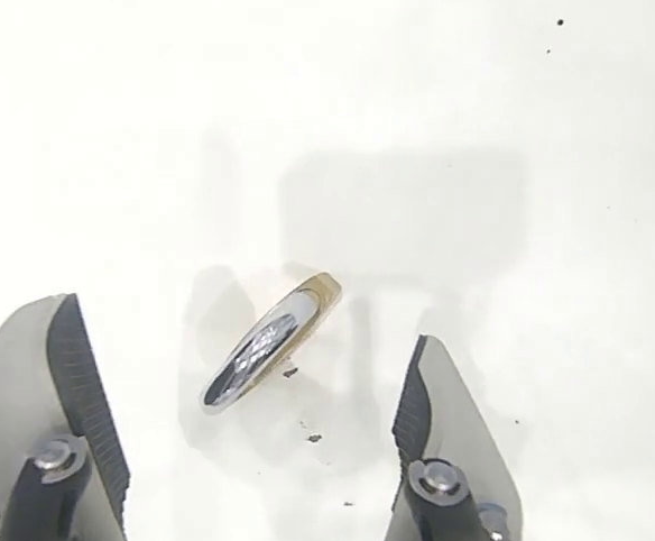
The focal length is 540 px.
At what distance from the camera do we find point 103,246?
179 millimetres

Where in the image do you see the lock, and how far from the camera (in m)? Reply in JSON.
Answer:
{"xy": [273, 338], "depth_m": 0.130}

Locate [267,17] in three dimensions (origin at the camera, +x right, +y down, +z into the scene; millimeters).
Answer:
(-19, -76, 172)

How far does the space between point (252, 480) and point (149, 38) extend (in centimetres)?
15.0

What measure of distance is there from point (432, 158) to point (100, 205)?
0.11 metres

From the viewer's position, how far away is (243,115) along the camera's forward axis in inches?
6.84

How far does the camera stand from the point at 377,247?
173mm

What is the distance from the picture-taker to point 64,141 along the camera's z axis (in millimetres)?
178

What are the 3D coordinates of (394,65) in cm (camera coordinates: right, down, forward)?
(1.9, -6.0, 17.0)

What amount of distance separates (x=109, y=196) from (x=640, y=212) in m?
0.16

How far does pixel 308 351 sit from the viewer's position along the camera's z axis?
0.575ft

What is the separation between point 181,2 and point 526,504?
19.4 cm

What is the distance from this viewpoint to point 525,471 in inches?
6.77

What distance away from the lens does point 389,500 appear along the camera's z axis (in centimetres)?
17.5

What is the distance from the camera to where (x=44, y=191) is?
0.18 meters
